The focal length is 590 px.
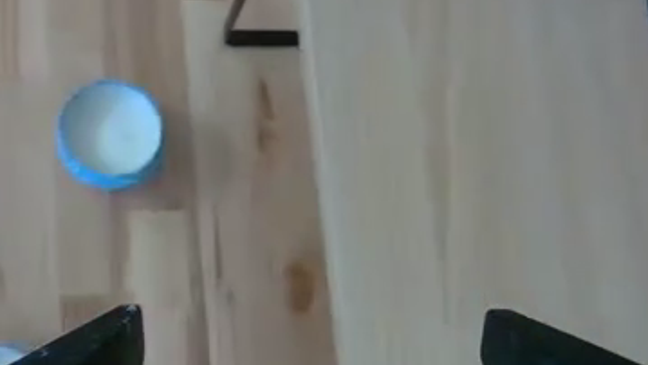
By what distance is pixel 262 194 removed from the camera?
398 millimetres

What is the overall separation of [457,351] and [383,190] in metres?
0.078

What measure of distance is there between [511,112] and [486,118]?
15 mm

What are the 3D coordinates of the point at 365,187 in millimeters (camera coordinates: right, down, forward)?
(17, 3, 258)

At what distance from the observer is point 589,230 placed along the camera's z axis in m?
0.297

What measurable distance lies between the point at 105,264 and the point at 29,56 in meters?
0.140

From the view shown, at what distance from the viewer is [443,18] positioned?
0.294m

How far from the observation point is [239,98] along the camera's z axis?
1.338ft

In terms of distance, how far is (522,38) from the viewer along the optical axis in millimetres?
309

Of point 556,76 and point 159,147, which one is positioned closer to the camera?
point 556,76

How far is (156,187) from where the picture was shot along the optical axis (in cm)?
37.3

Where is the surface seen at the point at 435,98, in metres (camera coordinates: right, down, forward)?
(0.051, -0.038, 0.282)

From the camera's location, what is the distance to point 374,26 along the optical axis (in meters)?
0.279

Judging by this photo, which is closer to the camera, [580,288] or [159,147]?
[580,288]

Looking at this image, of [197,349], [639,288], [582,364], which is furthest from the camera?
[197,349]

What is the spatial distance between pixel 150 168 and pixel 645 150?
0.274 metres

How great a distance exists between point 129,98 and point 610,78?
26.7cm

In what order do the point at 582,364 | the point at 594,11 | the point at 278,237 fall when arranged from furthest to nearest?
the point at 278,237 → the point at 594,11 → the point at 582,364

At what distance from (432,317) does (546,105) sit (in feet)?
0.409

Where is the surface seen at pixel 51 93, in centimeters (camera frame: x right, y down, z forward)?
(-17.3, -5.7, 36.2)

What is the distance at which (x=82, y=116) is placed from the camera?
13.23 inches

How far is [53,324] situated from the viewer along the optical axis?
1.086ft
